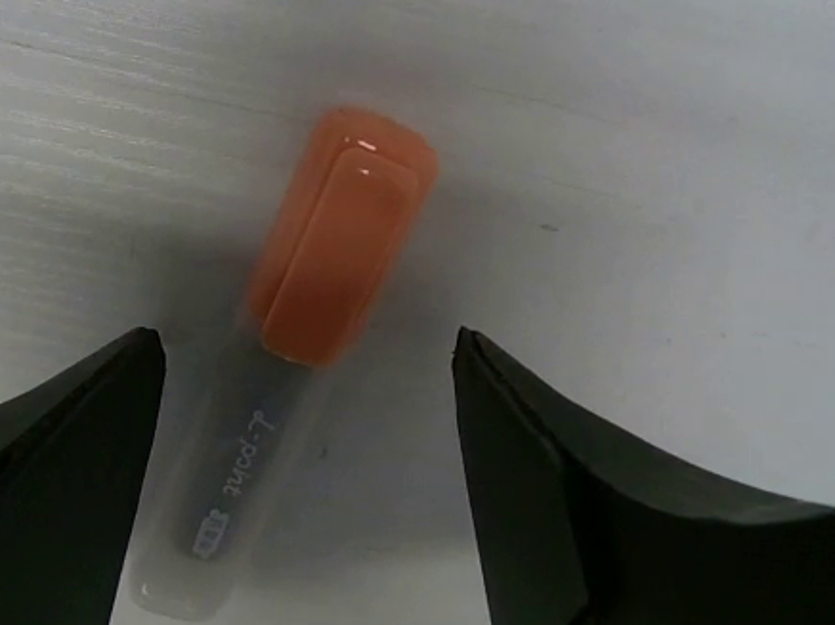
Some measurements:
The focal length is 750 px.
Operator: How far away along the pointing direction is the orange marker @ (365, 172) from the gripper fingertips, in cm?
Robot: 1.1 centimetres
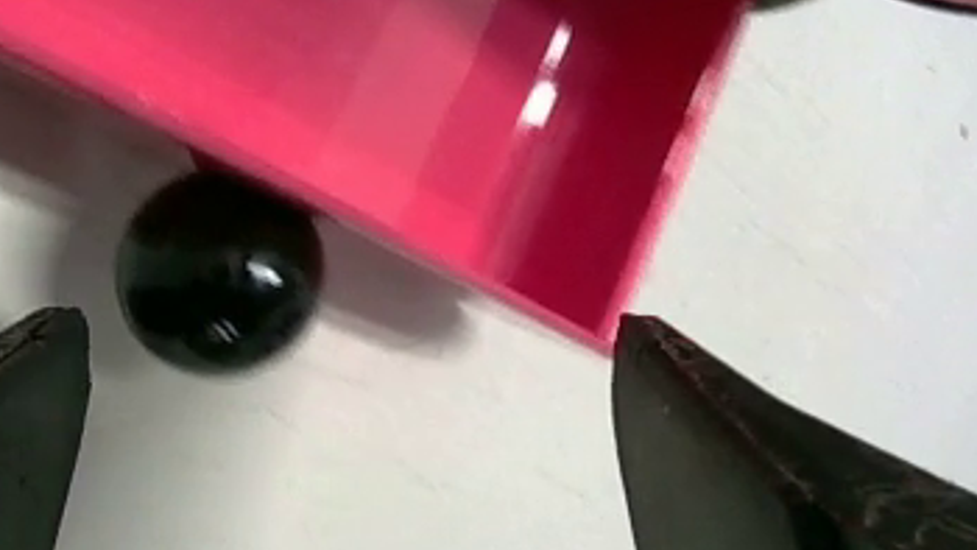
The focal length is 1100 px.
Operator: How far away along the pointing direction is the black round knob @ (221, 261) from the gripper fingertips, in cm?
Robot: 0.9 centimetres
